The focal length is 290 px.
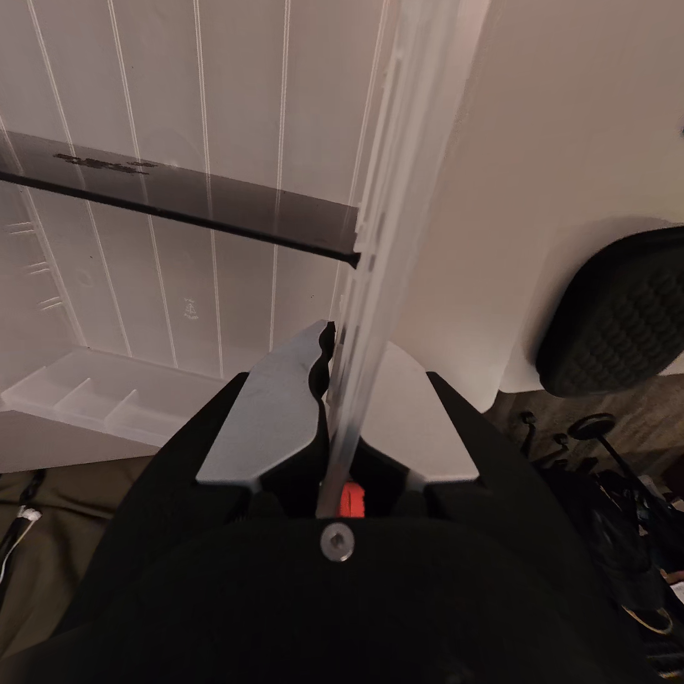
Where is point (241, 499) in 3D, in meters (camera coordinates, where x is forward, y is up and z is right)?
(0.061, -0.034, -0.021)

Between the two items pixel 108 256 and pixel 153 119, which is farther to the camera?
pixel 108 256

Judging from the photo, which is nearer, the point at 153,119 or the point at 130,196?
the point at 130,196

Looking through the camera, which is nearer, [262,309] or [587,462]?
[262,309]

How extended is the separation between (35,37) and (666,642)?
69.45 inches

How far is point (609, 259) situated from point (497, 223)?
126 mm

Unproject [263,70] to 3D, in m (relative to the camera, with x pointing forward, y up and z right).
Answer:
(0.142, 0.135, -0.039)

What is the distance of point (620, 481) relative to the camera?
79.12 inches

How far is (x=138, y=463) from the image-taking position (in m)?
0.459

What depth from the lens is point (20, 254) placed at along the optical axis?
164mm

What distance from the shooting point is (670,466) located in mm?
2106

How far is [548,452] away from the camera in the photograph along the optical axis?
6.156 ft

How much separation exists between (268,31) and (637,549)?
1.746 m

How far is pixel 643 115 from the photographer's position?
7.52 inches

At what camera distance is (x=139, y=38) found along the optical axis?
128 millimetres

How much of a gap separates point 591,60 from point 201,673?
0.268 meters

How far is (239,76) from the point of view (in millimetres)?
142

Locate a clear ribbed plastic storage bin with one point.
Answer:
[177, 111]
